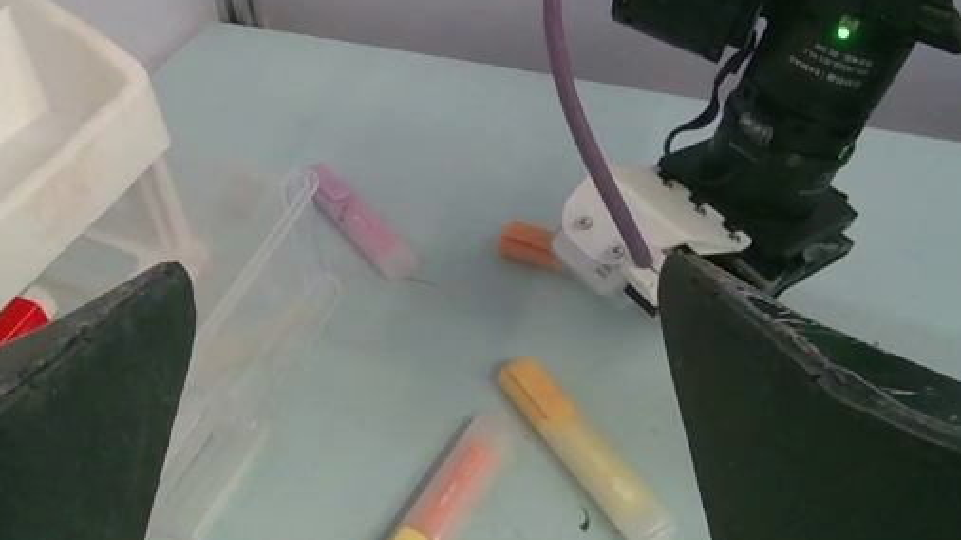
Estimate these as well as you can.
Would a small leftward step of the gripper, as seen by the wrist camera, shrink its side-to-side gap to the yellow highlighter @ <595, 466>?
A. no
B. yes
A

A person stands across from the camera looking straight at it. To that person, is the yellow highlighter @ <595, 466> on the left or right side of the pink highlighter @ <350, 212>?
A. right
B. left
B

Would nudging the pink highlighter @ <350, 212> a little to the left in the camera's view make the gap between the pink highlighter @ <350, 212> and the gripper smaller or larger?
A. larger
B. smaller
A

